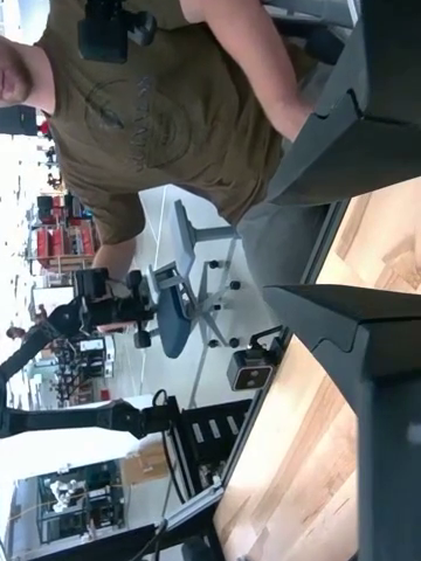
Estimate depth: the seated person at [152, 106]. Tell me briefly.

I'd estimate 568 millimeters.

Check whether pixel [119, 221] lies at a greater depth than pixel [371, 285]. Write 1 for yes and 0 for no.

1

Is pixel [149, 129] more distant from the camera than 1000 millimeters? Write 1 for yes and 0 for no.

0

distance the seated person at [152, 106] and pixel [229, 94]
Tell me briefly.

Looks like 121 millimeters.

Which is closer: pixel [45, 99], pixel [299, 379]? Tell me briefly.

Looks like pixel [299, 379].

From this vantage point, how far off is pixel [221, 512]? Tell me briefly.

Estimated at 664 millimeters.

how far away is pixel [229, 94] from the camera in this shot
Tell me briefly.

Depth: 581 millimeters.

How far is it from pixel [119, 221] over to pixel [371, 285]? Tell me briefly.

About 542 millimeters apart.

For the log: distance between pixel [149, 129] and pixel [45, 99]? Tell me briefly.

About 163 millimeters apart.

